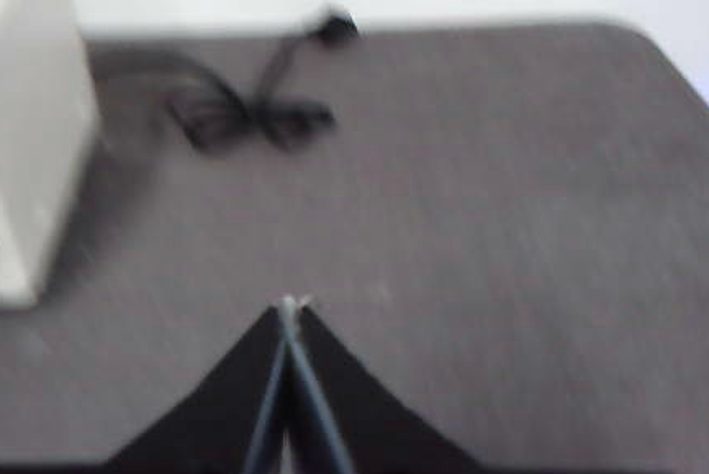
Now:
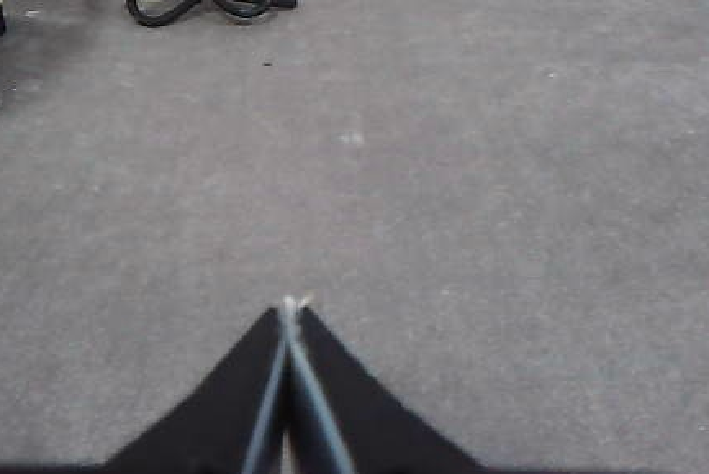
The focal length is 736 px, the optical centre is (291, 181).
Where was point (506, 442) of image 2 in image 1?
out of view
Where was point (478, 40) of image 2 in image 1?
[494, 168]
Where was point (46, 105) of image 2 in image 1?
[127, 259]
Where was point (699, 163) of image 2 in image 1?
[673, 327]
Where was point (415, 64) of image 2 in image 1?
[436, 201]
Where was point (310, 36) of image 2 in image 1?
[345, 165]
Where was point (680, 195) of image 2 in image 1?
[651, 366]
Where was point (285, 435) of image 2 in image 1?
on the gripper
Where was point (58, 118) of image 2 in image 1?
[138, 275]
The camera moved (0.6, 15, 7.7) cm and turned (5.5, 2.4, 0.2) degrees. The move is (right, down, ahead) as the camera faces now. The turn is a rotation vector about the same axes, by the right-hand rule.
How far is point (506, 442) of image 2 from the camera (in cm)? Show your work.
In image 1: out of view, so can't triangulate
Estimated depth: about 25.1 cm
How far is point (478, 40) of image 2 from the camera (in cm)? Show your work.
In image 1: (494, 168)
Lens distortion: small
Corrected for the turn = (494, 168) rotated by (-5.5, -2.4, -0.2) degrees = (462, 238)
Disparity in y = 238 - 40 = 198 px
Pixels from centre = 238 - 181 = 57 px
Depth = (focal length * move down - pixels from centre * move ahead) / disparity = (736 * 15 - 57 * 7.7) / 198 = (11040 - 438.9) / 198 = 10601.1 / 198 = 53.5 cm
